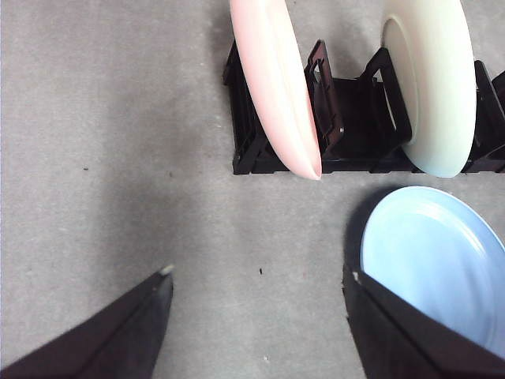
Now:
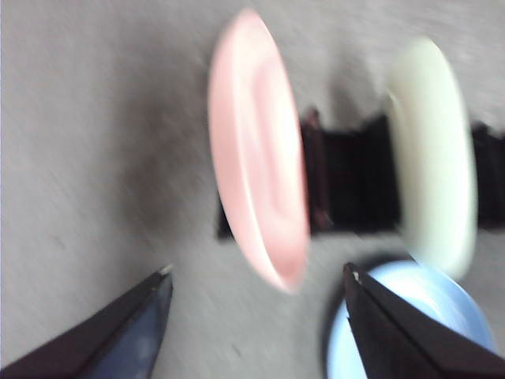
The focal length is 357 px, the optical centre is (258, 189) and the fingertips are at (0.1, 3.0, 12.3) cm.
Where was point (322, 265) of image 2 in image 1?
[337, 197]
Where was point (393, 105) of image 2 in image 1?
[395, 24]
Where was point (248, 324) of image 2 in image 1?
[270, 245]
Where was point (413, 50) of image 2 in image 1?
out of view
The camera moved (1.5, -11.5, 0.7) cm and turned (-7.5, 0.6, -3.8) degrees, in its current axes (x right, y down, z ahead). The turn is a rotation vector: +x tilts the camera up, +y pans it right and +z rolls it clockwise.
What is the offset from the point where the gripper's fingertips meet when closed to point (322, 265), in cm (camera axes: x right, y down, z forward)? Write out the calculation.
In image 1: (337, 197)
Lens distortion: small
Corrected for the turn = (337, 197) rotated by (7.5, -0.6, 3.8) degrees = (334, 155)
Parallax in y = 155 - 265 = -110 px
Pixels from centre = 155 - 189 = -34 px
Depth = (focal length × move down - pixels from centre × move ahead) / parallax = (357 × (-11.5) - (-34) × 0.7) / (-110) = (-4105.5 - (-23.8)) / (-110) = -4081.7 / (-110) = 37.1 cm
Right of the camera = (x - centre x) × depth / focal length = (322 - 258) × 37.1 / 357 = 6.7 cm
Down from the camera = (y - centre y) × depth / focal length = (265 - 189) × 37.1 / 357 = 7.9 cm
From the fingertips = (right, down, depth) - fingertips = (6.7, 7.9, 37.1) - (0.1, 3.0, 12.3) = (6.6, 4.9, 24.8) cm
Would the fingertips close on that exact spot? no
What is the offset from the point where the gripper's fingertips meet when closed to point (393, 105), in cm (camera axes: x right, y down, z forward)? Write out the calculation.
In image 1: (395, 24)
Lens distortion: small
Corrected for the turn = (395, 24) rotated by (7.5, -0.6, 3.8) degrees = (413, -25)
Parallax in y = -25 - 105 = -130 px
Pixels from centre = -25 - 189 = -214 px
Depth = (focal length × move down - pixels from centre × move ahead) / parallax = (357 × (-11.5) - (-214) × 0.7) / (-130) = (-4105.5 - (-149.8)) / (-130) = -3955.7 / (-130) = 30.4 cm
Right of the camera = (x - centre x) × depth / focal length = (393 - 258) × 30.4 / 357 = 11.5 cm
Down from the camera = (y - centre y) × depth / focal length = (105 - 189) × 30.4 / 357 = -7.2 cm
From the fingertips = (right, down, depth) - fingertips = (11.5, -7.2, 30.4) - (0.1, 3.0, 12.3) = (11.4, -10.2, 18.1) cm
Would the fingertips close on that exact spot? no
